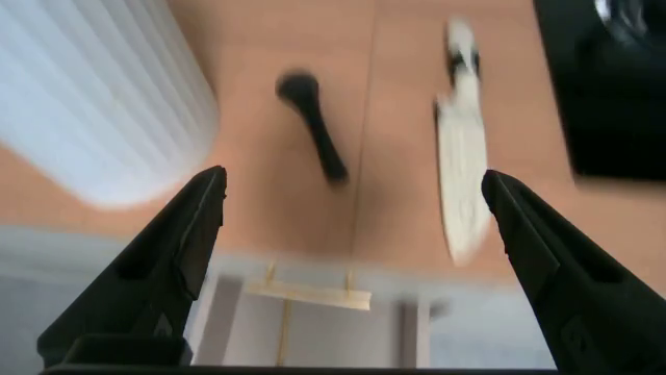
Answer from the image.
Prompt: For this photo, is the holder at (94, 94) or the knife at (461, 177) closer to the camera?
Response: Closer: the holder

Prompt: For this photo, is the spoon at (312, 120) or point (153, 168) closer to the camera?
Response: Closer: point (153, 168)

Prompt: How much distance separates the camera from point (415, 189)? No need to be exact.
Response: Roughly 33 centimetres from the viewpoint.

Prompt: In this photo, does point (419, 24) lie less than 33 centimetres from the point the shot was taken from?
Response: no

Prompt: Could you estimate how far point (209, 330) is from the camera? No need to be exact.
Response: Around 54 centimetres.

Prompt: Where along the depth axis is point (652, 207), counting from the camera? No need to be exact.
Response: I'd estimate 33 centimetres.

